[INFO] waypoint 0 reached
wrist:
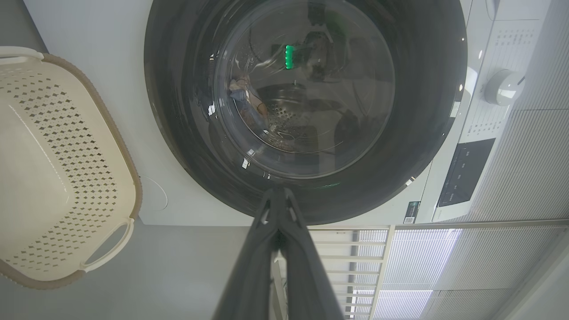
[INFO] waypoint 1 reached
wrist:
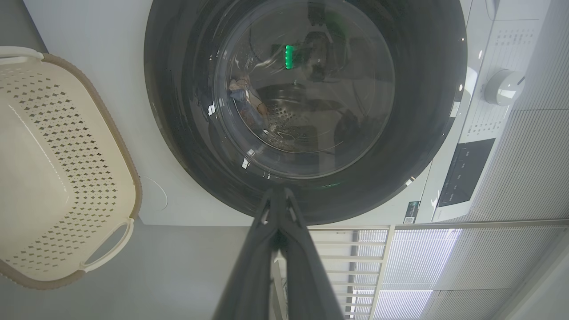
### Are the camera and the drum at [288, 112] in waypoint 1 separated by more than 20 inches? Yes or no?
No

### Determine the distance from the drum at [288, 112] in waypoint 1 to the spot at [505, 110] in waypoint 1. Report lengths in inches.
~14.7 inches

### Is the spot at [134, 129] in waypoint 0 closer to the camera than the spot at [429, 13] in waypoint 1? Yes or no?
No

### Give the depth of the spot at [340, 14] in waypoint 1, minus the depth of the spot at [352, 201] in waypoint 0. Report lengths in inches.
-4.0 inches

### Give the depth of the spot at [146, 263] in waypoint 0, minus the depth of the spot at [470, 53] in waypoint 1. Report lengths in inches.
11.5 inches

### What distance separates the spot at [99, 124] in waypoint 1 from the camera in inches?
~14.2 inches

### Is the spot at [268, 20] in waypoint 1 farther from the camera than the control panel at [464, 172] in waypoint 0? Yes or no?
No

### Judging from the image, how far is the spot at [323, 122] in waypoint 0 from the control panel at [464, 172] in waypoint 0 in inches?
~11.8 inches

